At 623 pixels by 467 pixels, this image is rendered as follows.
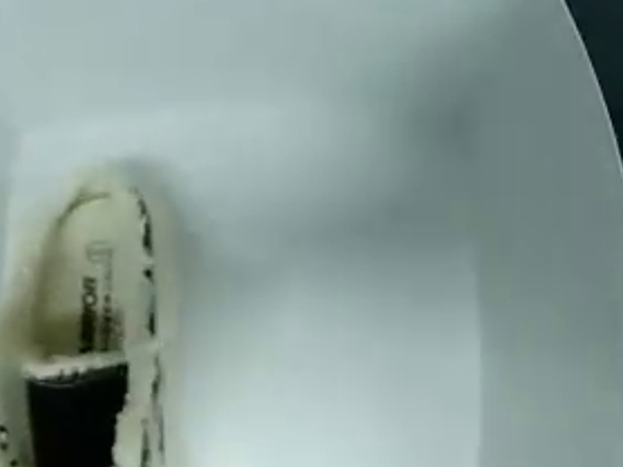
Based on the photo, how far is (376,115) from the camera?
0.287m

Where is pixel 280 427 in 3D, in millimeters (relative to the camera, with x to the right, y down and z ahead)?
(-15, 101, 232)

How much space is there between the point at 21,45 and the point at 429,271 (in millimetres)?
246

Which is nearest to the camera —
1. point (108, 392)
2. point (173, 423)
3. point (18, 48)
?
point (108, 392)

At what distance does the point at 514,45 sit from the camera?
0.196 meters

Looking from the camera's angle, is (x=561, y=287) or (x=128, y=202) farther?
(x=128, y=202)

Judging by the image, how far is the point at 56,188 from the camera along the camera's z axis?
260mm

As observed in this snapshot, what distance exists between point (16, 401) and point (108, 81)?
174mm

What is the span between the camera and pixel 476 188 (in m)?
0.263

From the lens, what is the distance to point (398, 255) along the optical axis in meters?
0.263

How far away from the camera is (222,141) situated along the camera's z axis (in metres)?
0.275

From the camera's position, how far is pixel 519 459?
0.652 feet

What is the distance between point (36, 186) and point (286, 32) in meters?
0.176

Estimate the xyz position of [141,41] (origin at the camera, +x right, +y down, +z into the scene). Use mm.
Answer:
(-77, -99, 210)

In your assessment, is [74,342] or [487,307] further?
[487,307]

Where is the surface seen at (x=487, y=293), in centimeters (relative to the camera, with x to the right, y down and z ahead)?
(9.8, 2.9, 24.9)

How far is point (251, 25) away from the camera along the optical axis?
20.9 centimetres

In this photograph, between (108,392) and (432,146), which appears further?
(432,146)

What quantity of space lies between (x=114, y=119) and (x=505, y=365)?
266mm

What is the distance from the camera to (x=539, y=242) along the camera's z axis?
0.199 metres

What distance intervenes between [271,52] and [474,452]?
241 mm

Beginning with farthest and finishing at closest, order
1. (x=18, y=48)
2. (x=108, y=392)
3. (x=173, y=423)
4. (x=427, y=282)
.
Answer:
(x=427, y=282) > (x=173, y=423) > (x=18, y=48) > (x=108, y=392)

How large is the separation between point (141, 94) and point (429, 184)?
0.570 feet
